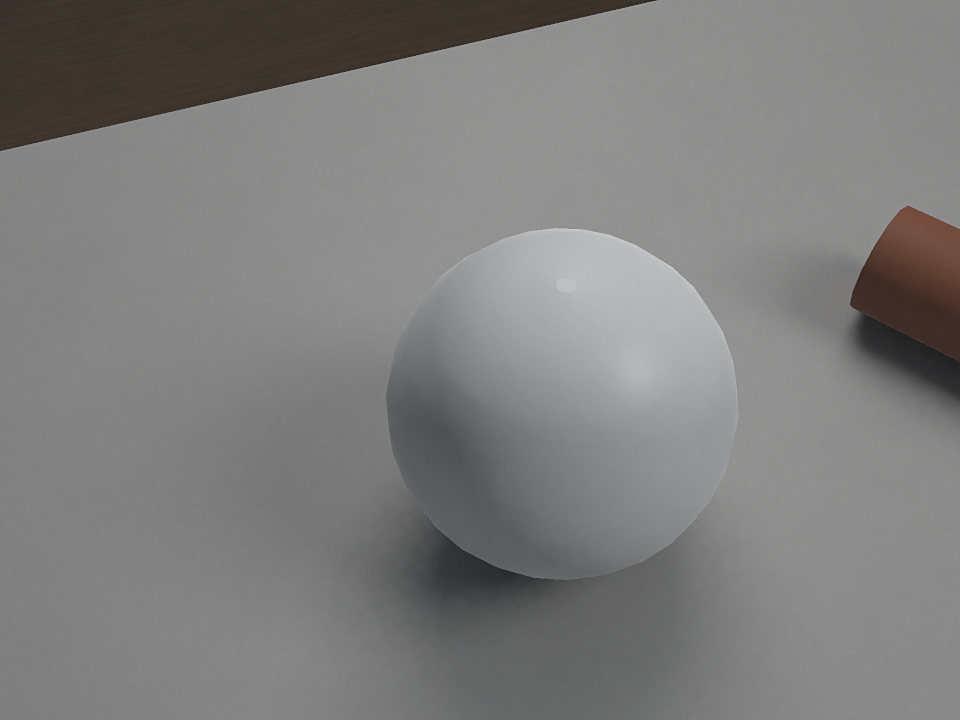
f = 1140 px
From where this photo was taken, how far away is the spot at <321, 156> (centimeters)? 29.5
From this vantage point, how far off is the ball at <562, 404> (centimeters)? 17.3
What depth would a depth sensor at the camera report for the spot at <430, 481> (centimeters)? 18.7
Along the viewing direction, how far away is the spot at <308, 601> (centimeters)? 21.5
